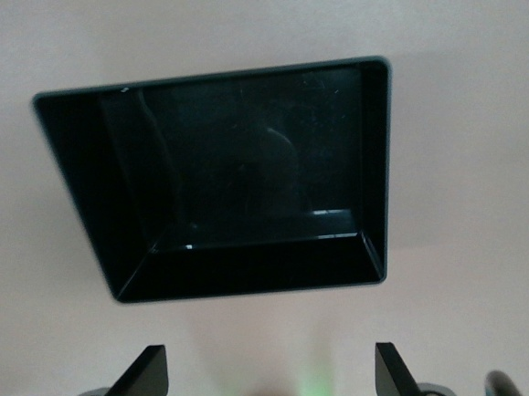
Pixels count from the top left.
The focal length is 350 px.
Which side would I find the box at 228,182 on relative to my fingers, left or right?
left
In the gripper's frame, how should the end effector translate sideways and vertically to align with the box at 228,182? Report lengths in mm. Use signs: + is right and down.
(-71, -74)
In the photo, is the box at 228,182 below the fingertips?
no
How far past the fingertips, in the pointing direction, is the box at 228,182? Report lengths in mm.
304
